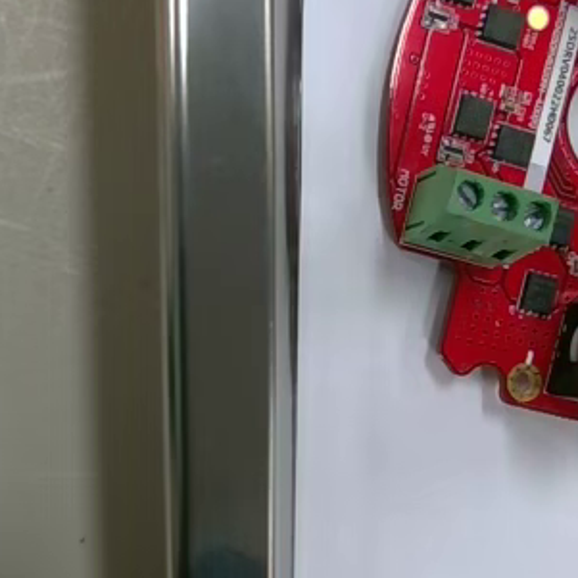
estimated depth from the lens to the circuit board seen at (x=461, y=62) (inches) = 4
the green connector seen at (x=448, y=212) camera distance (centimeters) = 10
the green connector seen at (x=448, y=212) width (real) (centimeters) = 2
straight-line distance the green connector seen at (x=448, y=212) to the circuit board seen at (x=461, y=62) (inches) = 1
